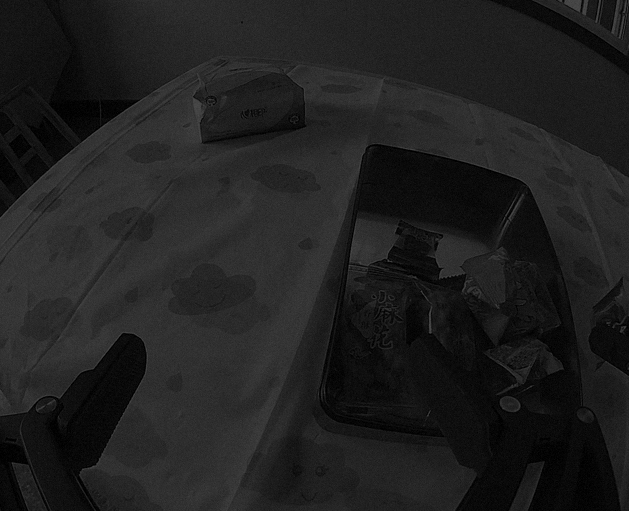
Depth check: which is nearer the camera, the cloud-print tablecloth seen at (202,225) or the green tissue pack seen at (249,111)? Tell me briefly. The cloud-print tablecloth, it seems.
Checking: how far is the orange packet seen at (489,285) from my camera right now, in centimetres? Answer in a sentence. The depth is 16.6 cm.
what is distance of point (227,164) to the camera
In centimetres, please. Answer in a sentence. It's 33.1 cm away.
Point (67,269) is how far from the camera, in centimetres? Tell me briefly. 23.2 cm from the camera.
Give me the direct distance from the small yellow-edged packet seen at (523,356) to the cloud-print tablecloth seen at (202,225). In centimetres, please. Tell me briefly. 27.7 cm or so.
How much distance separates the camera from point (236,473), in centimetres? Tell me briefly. About 15.3 cm from the camera.
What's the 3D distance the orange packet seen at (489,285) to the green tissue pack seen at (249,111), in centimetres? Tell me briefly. About 31.3 cm, straight-line.
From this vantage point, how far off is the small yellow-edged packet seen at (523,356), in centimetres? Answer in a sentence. The small yellow-edged packet seen at (523,356) sits about 16.8 cm away.
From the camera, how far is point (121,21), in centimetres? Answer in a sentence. It's 112.3 cm away.
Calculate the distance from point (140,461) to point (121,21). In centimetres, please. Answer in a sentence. My estimate is 192.2 cm.
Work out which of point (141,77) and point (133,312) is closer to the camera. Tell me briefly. Going with point (133,312).
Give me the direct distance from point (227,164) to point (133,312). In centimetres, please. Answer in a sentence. They're about 19.1 cm apart.
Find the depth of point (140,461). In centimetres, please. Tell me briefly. Roughly 14.7 cm.
